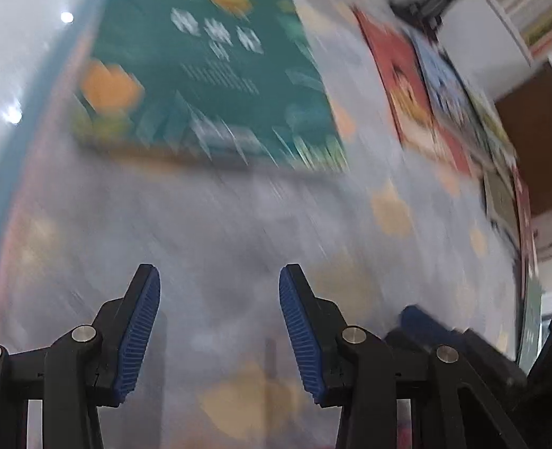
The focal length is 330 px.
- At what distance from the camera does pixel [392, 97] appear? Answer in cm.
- About 30.7 cm.
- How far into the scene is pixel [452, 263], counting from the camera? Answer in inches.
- About 11.6 in.
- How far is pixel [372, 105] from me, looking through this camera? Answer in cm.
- About 28.5 cm.
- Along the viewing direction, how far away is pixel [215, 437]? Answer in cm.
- About 13.4 cm.
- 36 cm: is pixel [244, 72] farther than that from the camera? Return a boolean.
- False
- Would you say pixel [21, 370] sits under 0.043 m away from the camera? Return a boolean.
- False
